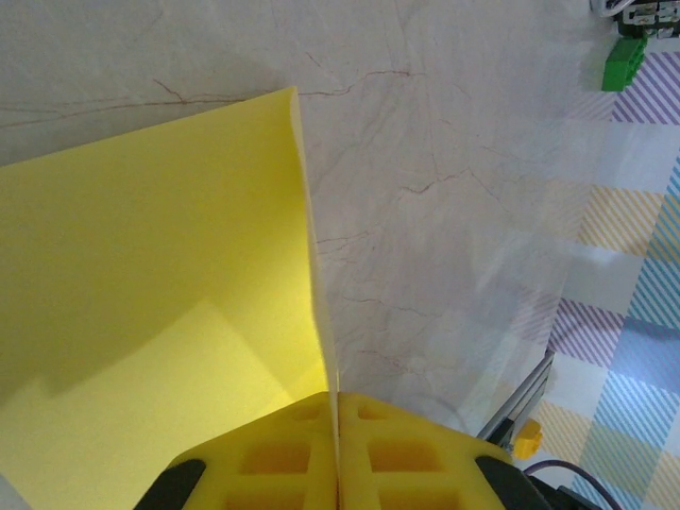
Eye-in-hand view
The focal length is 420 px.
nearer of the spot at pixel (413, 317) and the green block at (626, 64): The spot at pixel (413, 317)
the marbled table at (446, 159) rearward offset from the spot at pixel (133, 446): 9.4 cm
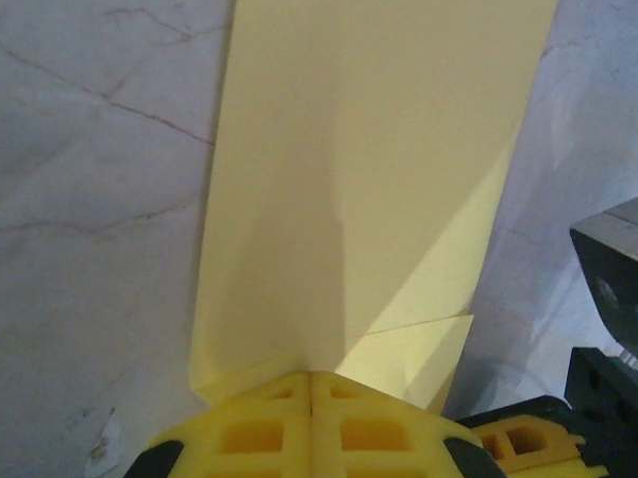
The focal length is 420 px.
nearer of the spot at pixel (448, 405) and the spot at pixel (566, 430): The spot at pixel (566, 430)
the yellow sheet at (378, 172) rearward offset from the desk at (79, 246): 3.8 cm
